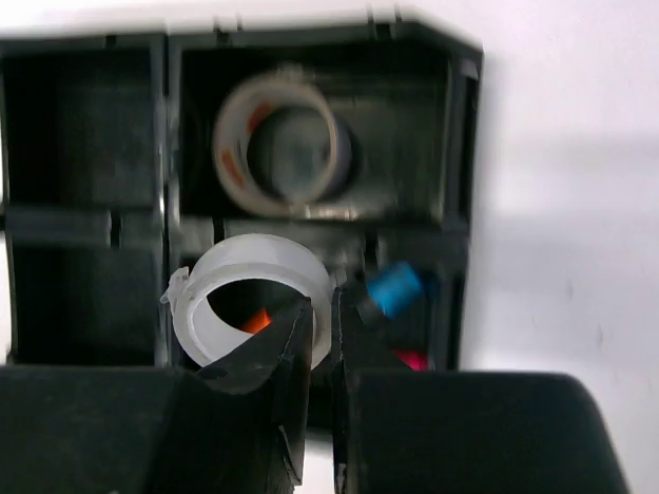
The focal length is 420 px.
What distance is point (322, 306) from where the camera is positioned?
151 millimetres

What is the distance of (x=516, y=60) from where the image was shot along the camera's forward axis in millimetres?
269

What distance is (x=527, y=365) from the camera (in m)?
0.284

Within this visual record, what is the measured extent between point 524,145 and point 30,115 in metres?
0.369

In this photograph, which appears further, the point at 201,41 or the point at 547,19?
the point at 547,19

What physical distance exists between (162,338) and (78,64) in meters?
0.193

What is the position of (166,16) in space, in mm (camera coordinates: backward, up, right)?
(-324, 181, -128)

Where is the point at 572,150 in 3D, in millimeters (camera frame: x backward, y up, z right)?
(-266, 63, 160)

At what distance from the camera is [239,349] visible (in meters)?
0.091

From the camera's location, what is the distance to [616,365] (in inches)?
10.66

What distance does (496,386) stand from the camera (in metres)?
0.033

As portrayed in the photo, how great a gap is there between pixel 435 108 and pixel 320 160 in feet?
0.290

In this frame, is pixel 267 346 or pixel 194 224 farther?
pixel 194 224

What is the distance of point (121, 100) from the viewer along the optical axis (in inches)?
13.08

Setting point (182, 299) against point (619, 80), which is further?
point (619, 80)

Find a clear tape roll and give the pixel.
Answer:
[219, 273]

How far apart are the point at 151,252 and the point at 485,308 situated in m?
0.224

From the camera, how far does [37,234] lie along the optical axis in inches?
10.77
